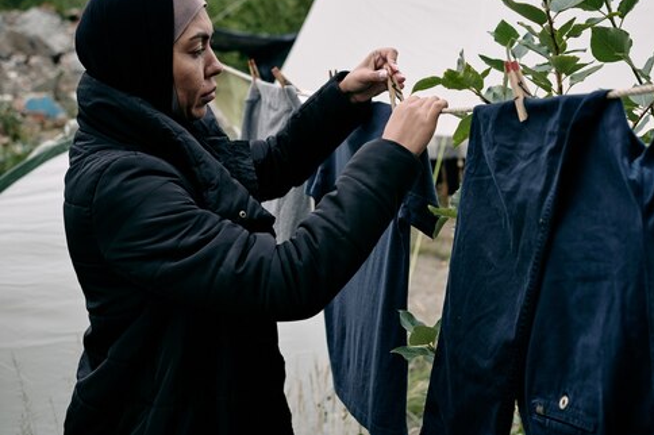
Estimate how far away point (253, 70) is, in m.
2.60
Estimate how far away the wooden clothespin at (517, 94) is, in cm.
124.9
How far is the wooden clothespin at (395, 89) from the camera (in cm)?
173.0
